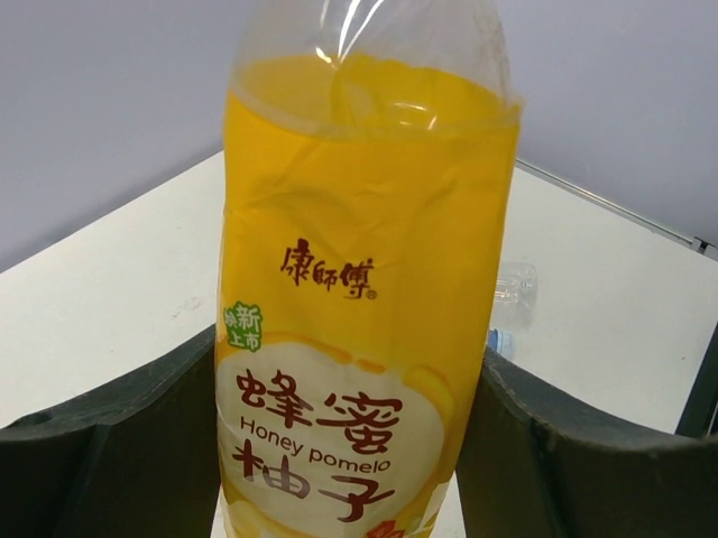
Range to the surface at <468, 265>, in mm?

Around 85 mm.

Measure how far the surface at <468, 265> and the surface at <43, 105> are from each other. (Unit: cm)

Around 60.6 cm.

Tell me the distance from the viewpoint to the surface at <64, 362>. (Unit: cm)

Around 50.4 cm.

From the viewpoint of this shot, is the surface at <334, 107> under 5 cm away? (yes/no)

No.

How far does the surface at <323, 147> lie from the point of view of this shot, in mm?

Around 73 mm.

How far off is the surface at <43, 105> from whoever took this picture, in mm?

Around 532 mm.

